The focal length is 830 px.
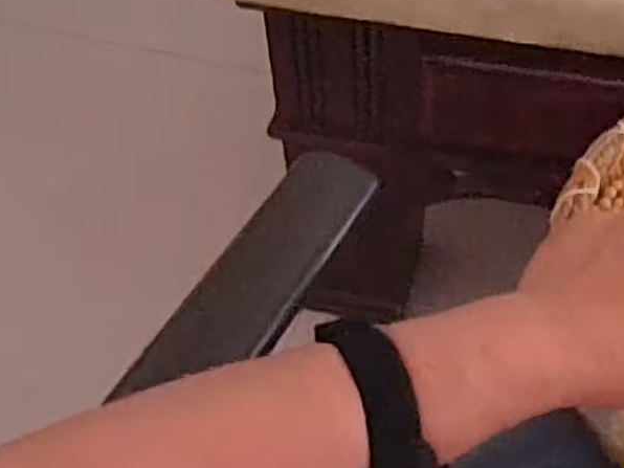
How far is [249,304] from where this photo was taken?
394 mm

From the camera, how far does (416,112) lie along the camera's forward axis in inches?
27.81

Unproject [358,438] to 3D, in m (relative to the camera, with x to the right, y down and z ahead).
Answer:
(0.016, 0.068, 0.277)

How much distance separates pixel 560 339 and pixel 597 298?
0.027 m

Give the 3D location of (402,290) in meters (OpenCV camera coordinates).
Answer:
(0.105, 0.064, 0.954)

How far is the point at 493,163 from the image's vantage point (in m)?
0.771

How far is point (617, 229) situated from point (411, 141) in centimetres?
40.4

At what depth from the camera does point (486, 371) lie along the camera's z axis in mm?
292

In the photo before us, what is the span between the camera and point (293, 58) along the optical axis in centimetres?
69.9

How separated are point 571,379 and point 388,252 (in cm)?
62.7

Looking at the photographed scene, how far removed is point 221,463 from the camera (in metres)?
0.259

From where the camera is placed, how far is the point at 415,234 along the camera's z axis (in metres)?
0.954

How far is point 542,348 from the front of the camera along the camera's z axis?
302 millimetres

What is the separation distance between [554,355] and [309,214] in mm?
164

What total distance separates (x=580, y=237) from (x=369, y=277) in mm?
577

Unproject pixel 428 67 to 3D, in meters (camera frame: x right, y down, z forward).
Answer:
(0.093, -0.132, 0.648)

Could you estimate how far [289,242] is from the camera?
415 mm
